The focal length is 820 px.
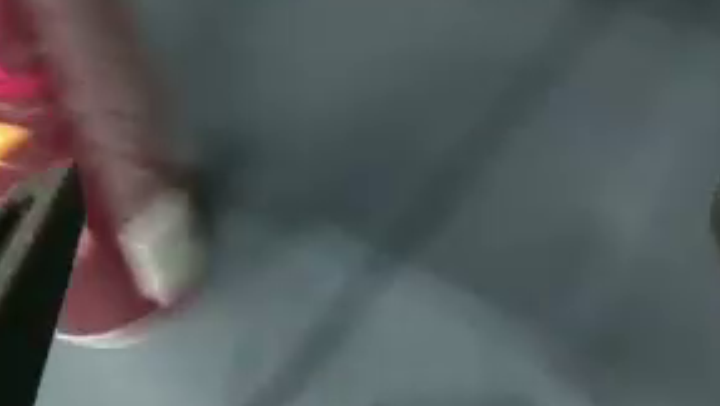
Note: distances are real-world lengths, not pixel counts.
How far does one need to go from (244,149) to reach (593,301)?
0.153 meters

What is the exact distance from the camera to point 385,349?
28.0cm

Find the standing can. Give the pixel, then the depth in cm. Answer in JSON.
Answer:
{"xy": [23, 43], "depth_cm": 19.0}

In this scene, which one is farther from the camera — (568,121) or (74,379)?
(568,121)

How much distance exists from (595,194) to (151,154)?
17.4cm

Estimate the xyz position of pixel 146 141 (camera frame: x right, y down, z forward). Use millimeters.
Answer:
(-61, -18, 236)

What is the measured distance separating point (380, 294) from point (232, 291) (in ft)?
0.176

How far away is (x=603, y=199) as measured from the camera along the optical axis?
0.321 metres

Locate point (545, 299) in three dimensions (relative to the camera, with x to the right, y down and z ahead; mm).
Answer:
(65, 34, 292)

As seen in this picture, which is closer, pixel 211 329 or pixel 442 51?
pixel 211 329

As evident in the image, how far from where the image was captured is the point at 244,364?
0.912 ft

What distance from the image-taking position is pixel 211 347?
11.14 inches

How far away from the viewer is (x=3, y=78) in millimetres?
196

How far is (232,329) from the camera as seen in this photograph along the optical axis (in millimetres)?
288

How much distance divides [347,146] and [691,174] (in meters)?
0.138

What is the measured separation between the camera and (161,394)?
272 millimetres

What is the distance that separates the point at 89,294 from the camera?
26.4 centimetres
